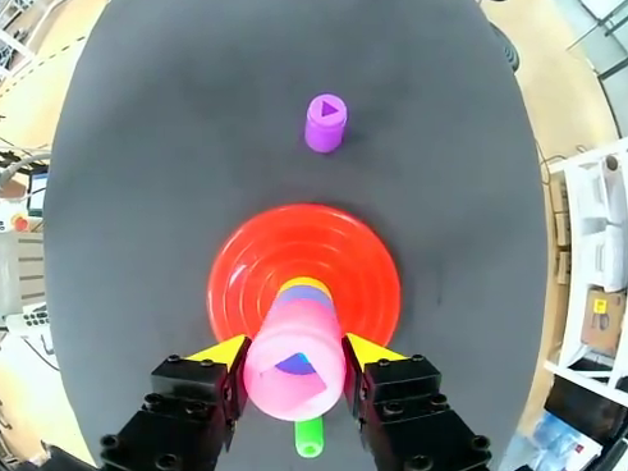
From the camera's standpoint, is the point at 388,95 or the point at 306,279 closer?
the point at 306,279

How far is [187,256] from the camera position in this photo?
238 millimetres

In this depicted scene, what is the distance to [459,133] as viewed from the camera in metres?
0.250

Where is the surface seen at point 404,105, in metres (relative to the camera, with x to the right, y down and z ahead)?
(0.096, -0.137, 0.250)

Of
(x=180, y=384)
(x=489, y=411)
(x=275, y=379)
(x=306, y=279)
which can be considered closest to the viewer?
(x=180, y=384)

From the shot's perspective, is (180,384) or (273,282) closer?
(180,384)

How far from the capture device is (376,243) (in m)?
0.222

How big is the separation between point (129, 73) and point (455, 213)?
0.427 m

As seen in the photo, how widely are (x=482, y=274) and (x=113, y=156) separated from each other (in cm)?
42.9

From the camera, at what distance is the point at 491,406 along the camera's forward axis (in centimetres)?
23.3

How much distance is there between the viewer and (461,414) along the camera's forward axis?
233 millimetres

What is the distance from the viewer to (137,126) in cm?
24.3

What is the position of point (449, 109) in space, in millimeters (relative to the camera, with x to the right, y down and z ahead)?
(151, -141, 251)

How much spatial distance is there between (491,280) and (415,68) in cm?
25.1

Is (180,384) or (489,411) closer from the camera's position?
(180,384)

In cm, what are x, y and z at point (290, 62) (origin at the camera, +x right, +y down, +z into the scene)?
(-2.4, -18.9, 25.1)

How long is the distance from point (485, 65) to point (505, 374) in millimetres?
396

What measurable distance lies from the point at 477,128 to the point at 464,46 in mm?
135

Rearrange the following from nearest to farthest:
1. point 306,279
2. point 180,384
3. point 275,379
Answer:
point 180,384, point 275,379, point 306,279

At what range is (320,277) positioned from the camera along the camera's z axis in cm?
21.7

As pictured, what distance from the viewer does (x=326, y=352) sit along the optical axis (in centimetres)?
9.2

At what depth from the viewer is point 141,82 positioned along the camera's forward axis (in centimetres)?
24.6

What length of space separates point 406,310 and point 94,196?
0.363m
